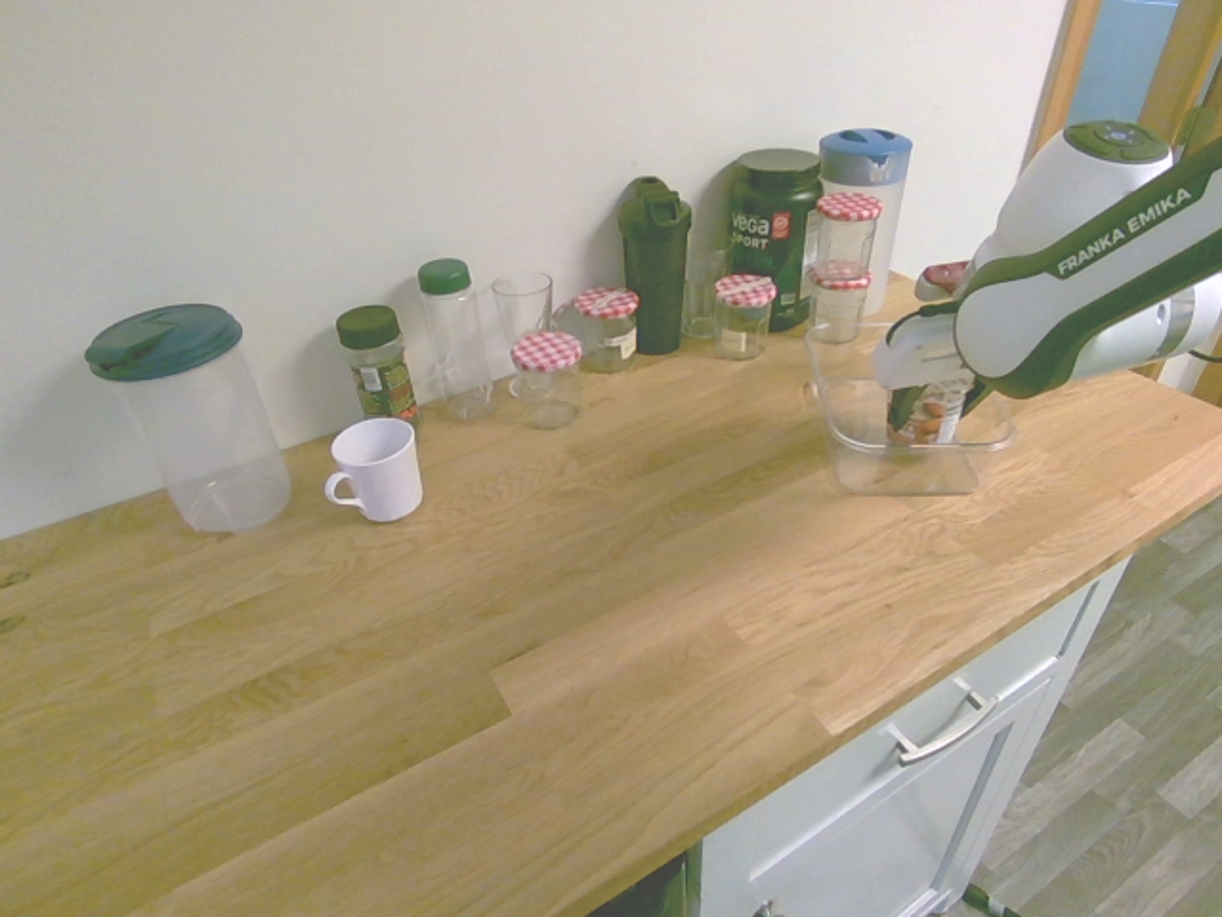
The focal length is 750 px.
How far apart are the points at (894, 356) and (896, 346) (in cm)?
0.9
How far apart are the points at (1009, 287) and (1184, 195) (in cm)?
11.4
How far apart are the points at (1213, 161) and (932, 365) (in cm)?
32.0
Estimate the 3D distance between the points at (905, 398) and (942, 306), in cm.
13.0
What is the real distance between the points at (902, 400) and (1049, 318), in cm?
29.3
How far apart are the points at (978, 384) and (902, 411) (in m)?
0.081
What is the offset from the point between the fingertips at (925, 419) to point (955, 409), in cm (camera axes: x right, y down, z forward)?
3.2, -1.0, -0.4
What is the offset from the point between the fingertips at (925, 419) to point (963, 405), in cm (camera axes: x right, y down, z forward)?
3.3, -1.3, -1.8
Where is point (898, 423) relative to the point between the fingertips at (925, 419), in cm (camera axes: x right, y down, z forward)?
-3.8, 0.5, -2.4
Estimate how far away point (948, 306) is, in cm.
64.7
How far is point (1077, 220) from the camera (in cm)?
54.0
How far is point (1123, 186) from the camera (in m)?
0.511
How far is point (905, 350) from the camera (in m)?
0.664
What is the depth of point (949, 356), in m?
0.685
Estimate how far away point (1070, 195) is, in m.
0.532
